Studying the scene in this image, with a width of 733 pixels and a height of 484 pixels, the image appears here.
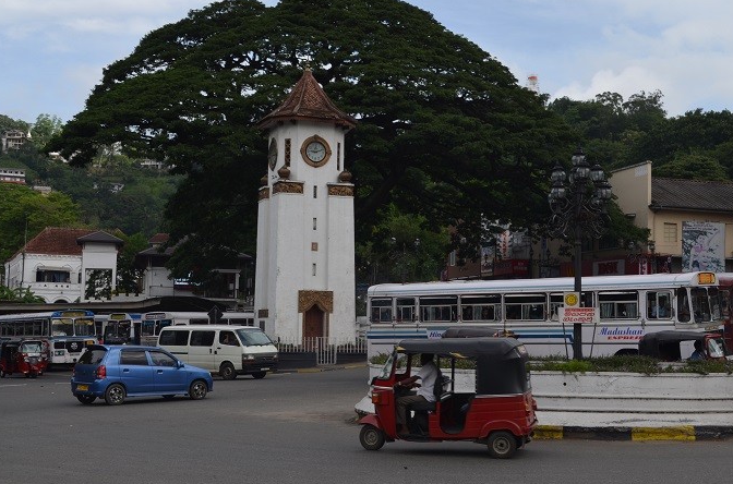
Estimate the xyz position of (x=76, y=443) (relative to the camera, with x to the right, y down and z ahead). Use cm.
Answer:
(-469, 326, 1617)

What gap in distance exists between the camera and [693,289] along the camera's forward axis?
2709 cm

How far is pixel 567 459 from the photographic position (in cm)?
1399

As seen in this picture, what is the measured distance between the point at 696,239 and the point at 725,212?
6.86m

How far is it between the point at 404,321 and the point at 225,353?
6.32 metres

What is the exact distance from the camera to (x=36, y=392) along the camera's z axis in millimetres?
28969

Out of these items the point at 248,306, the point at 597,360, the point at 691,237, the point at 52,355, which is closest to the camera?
the point at 597,360

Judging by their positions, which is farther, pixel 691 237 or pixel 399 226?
pixel 399 226

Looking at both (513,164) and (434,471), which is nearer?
(434,471)

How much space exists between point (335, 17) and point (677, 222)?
72.2 feet

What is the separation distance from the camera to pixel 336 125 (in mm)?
43345

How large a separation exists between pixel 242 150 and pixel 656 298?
21.9 metres

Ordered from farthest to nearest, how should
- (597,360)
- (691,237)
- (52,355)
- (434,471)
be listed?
(691,237), (52,355), (597,360), (434,471)

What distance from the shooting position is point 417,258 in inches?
2852

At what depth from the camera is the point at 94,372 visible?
23603 mm

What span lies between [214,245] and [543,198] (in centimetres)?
1657

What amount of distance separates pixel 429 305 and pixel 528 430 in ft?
61.6

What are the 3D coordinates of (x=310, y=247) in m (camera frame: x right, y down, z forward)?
(-2.44, 0.26, 43.13)

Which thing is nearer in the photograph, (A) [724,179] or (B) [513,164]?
(B) [513,164]

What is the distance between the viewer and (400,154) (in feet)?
155

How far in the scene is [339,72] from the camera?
47.1m

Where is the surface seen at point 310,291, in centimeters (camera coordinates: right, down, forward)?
(-243, 214, 4290)

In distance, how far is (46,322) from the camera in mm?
46168
